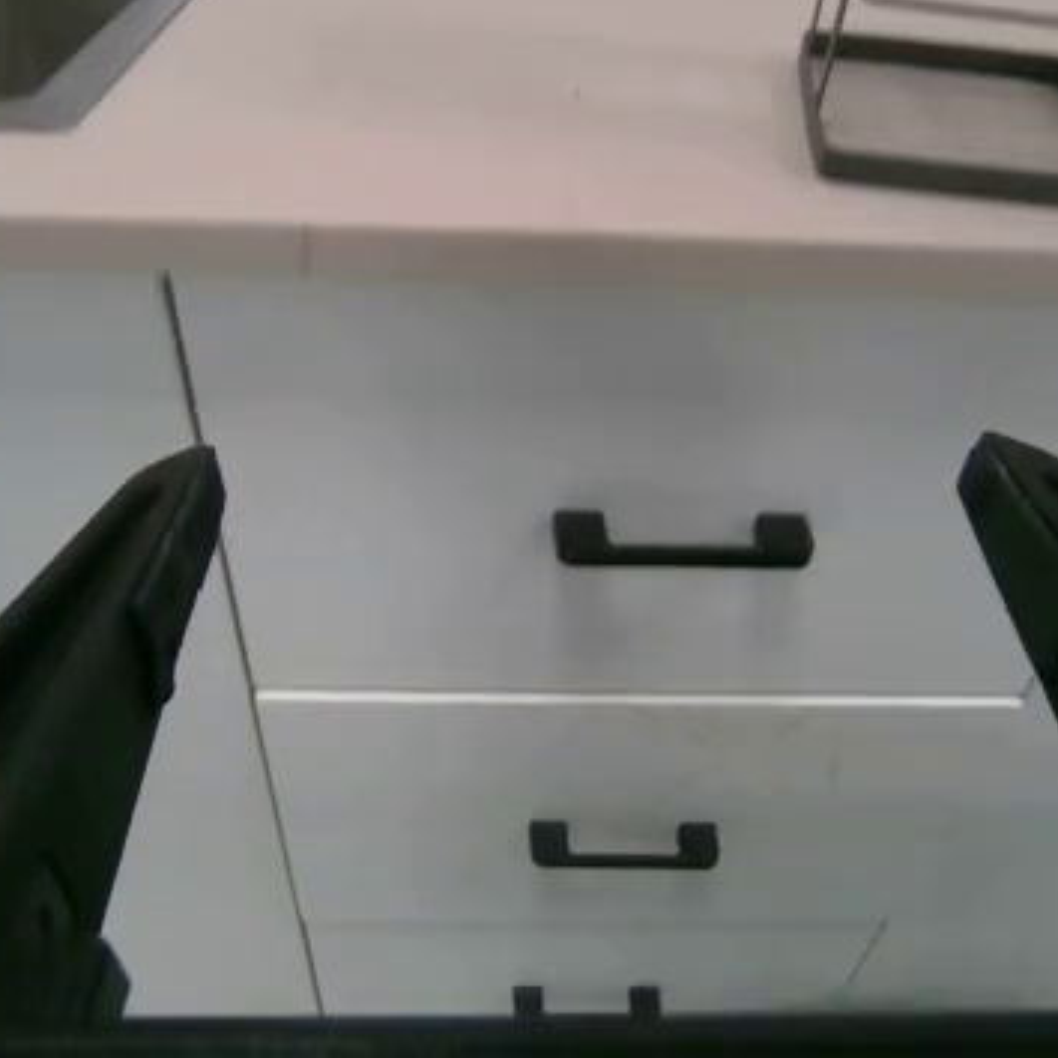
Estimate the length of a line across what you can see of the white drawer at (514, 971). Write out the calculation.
True size ≈ 36.1 cm
Edges: (315, 971), (853, 971)
Size in the image = 853 - 315 = 538 px
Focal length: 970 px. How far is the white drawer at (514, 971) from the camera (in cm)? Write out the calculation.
Depth = focal length · true size / size in the image = 970 · 36.1 / 538 = 65.1 cm
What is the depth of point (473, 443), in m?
0.346
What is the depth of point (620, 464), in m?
0.356
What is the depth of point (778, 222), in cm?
29.1
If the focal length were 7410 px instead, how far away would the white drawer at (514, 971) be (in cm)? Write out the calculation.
Depth = focal length · true size / size in the image = 7410 · 36.1 / 538 = 497.2 cm
